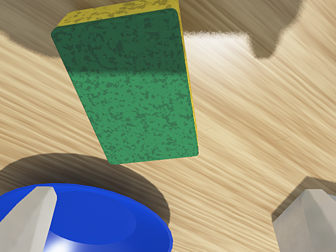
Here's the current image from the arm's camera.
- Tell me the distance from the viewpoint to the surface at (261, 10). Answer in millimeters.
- 150 millimeters
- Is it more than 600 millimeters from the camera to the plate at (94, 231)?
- no
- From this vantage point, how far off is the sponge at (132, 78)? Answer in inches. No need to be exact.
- 6 inches
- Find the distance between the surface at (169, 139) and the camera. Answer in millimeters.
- 173 millimeters
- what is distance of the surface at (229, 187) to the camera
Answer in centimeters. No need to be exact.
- 24 centimeters
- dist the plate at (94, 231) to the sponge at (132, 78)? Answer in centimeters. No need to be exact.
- 20 centimeters
